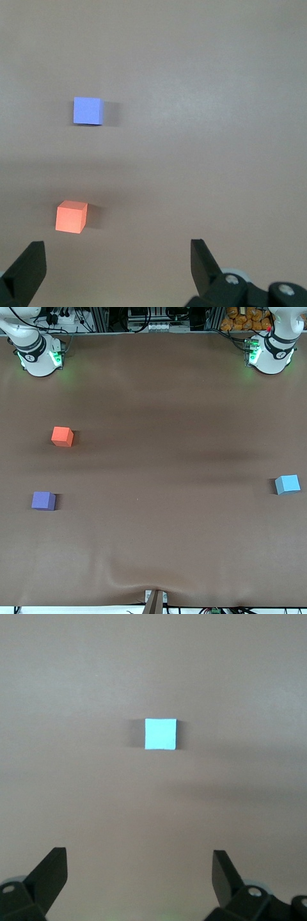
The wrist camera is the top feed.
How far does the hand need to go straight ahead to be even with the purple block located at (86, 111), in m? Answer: 0.424 m
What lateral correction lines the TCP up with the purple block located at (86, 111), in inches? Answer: 3.8 in left
